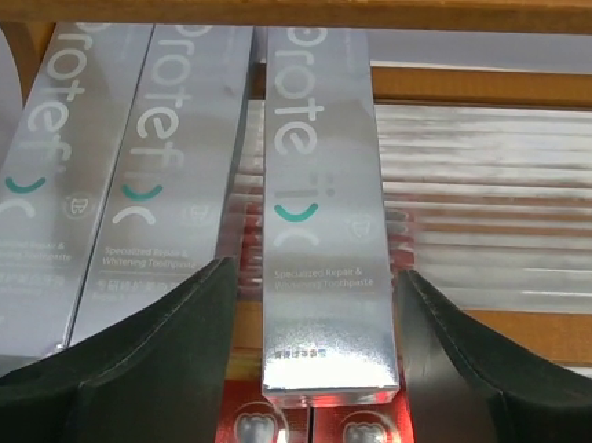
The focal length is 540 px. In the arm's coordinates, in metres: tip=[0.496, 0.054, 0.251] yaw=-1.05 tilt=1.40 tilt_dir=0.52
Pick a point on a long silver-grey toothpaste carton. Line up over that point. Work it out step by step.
Long silver-grey toothpaste carton: at (326, 306)
Spot straight below the gripper: (313, 319)
Offset right in the picture ≈ 0.005 m
Offset up in the picture ≈ 0.004 m
Picture right, in the arm's axes = (cos(yaw), sin(yaw)) = (cos(-1.05), sin(-1.05)) = (0.498, -0.867)
Picture up, in the arm's axes = (-sin(yaw), cos(yaw)) = (0.867, 0.498)
Move = offset right * picture right + offset up * picture up = 0.005 * (0.498, -0.867) + 0.004 * (0.867, 0.498) = (0.006, -0.002) m
New position = tip + move = (0.496, 0.054) + (0.006, -0.002) = (0.502, 0.052) m
Length of the move = sqrt(0.006^2 + (-0.002)^2) = 0.006 m
Lined up already (within 0.02 m)? 0.006 < 0.02, so yes
